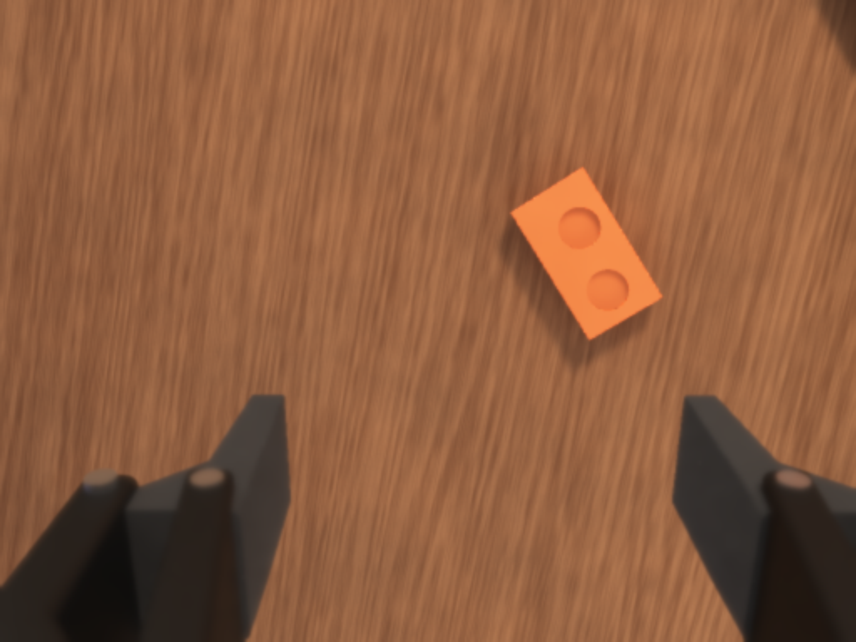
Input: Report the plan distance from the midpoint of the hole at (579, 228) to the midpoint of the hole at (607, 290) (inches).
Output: 1.2
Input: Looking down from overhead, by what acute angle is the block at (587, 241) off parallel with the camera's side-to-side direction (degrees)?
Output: 58
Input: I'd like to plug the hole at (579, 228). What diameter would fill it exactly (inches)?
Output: 0.8
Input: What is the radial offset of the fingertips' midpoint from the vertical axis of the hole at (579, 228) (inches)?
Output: 1.7
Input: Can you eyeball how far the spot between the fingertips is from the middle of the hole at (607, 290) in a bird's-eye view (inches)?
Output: 1.4
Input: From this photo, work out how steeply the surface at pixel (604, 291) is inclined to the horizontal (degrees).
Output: 0
